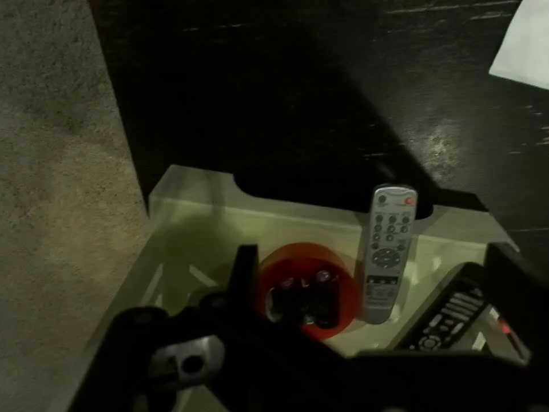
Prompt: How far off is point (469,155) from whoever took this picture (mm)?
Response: 503 mm

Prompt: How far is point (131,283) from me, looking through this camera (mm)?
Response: 410 mm

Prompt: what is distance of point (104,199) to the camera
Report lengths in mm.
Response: 1040 mm

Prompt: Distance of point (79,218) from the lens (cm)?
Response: 106.9 cm

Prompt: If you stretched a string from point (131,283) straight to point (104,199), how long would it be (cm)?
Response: 69.3 cm

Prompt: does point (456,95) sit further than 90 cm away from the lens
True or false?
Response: False

